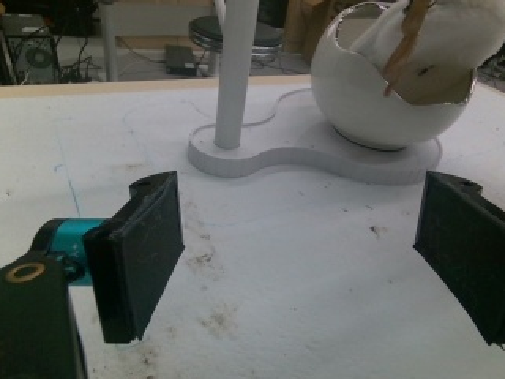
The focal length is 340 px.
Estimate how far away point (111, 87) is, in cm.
34.1
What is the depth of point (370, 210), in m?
0.25
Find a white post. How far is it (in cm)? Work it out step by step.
Location: (231, 54)
Edges: (222, 72), (247, 75)
Size in pixels = √((247 − 222)² + (75 − 72)²) = 25 px
Physical size ≈ 1.7 cm
Depth = focal length × physical size ÷ size in pixels = 340 × 1.7 ÷ 25 = 23.1 cm
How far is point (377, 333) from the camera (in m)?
0.17
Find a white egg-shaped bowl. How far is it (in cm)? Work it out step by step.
Location: (384, 122)
Edges: (322, 37), (444, 129)
Size in pixels = √((444 − 322)² + (129 − 37)²) = 153 px
Physical size ≈ 12.3 cm
Depth = focal length × physical size ÷ size in pixels = 340 × 12.3 ÷ 153 = 27.3 cm
